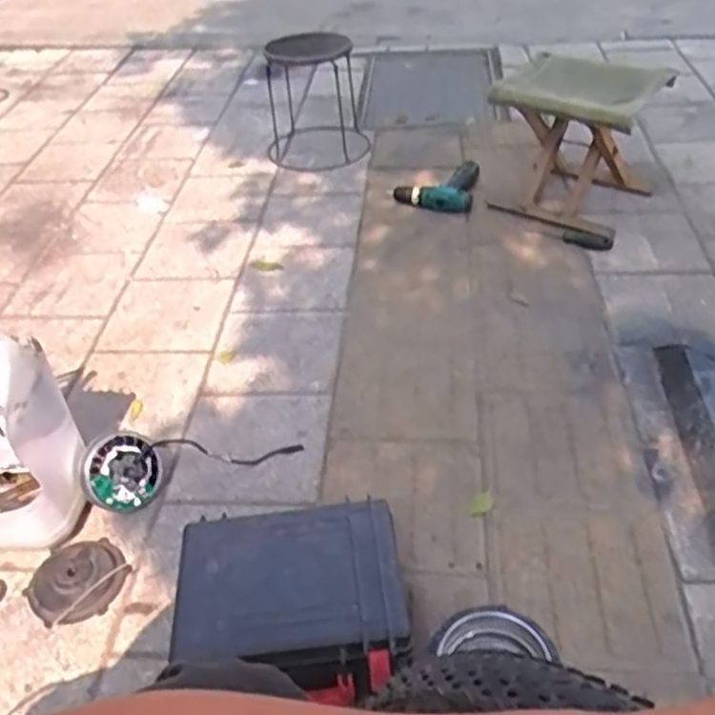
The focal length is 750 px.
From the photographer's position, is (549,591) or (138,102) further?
(138,102)

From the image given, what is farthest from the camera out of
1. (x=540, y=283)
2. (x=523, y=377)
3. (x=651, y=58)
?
(x=651, y=58)

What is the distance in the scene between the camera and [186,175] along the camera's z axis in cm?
194.6

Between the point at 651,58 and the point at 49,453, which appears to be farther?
the point at 651,58

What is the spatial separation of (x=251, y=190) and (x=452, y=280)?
631 mm

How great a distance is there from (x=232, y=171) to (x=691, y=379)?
1250 millimetres

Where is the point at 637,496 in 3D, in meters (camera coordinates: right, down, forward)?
(0.409, 0.203, 1.097)

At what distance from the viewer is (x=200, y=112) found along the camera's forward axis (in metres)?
2.236

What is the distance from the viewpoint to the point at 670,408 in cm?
120.8

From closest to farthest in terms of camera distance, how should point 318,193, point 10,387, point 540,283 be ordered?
point 10,387, point 540,283, point 318,193

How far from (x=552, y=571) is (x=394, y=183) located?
111.6 centimetres

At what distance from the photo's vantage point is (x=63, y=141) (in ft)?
6.975

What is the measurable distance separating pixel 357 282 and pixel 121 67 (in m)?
1.523

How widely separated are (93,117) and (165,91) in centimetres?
23.5

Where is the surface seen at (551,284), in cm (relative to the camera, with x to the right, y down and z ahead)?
(38.7, -14.5, 149.6)

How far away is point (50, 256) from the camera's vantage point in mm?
1680

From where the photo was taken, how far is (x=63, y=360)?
4.607 ft

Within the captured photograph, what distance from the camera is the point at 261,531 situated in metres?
0.960

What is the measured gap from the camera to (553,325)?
1391 mm

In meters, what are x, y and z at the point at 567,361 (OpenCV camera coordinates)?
(0.369, 0.008, 1.315)

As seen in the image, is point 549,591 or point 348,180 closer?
point 549,591

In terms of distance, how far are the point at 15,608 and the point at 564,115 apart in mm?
1339

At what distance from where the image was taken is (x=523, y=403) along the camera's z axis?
1255mm
